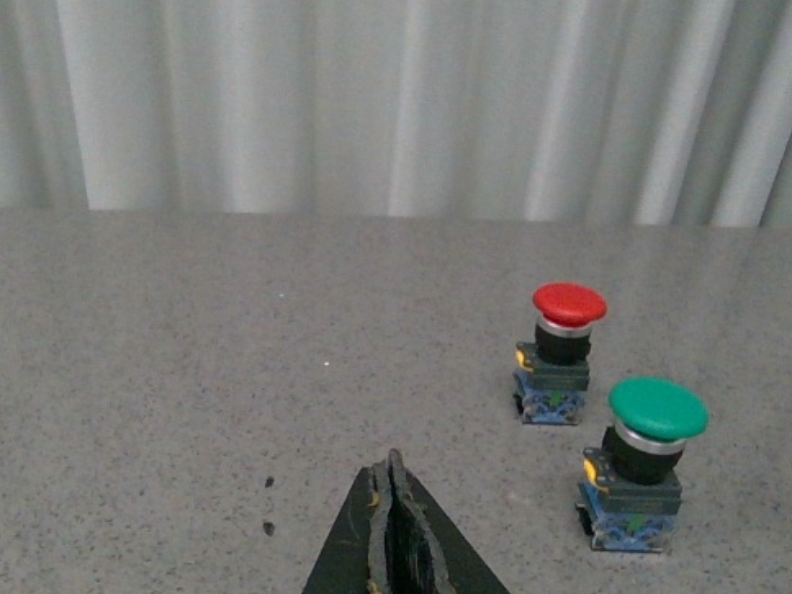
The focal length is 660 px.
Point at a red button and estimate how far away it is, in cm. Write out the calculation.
Location: (573, 306)
Edge pixels: (535, 305), (606, 305)
Size in the image = 606 - 535 = 71 px
True size ~ 3.6 cm
Distance from the camera = focal length * true size / size in the image = 660 * 3.6 / 71 = 33.5 cm
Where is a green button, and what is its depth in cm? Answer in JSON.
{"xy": [658, 409], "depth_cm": 26.3}
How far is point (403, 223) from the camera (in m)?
0.68
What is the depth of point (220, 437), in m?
0.37
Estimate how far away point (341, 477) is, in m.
0.34
